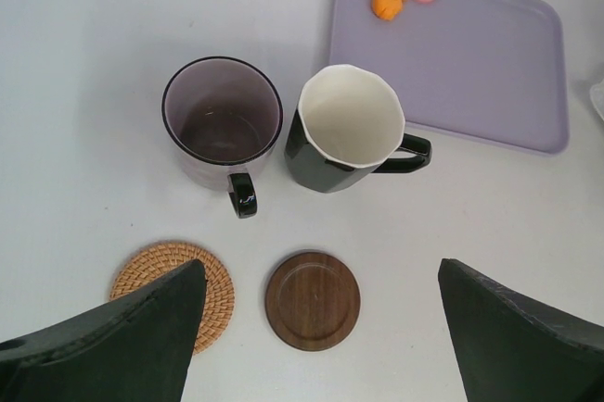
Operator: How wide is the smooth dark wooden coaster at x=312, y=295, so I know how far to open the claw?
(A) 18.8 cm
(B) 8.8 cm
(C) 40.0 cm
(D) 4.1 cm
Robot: B
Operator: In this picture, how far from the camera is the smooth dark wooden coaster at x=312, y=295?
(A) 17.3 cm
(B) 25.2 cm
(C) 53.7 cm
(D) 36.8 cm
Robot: D
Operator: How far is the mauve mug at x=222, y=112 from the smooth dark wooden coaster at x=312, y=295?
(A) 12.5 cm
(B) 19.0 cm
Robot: B
